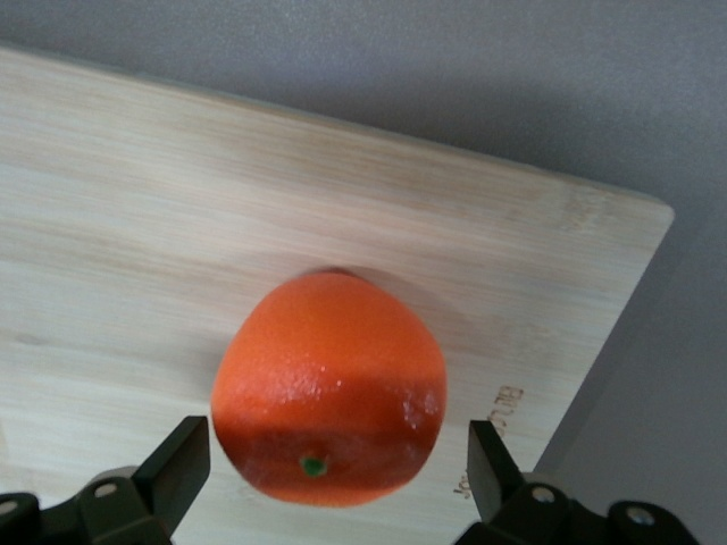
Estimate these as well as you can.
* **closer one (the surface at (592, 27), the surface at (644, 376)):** The surface at (592, 27).
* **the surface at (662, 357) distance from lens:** 189 mm.
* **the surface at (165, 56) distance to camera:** 141 mm.
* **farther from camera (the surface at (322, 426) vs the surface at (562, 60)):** The surface at (562, 60).
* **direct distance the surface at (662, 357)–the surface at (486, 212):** 112 mm.
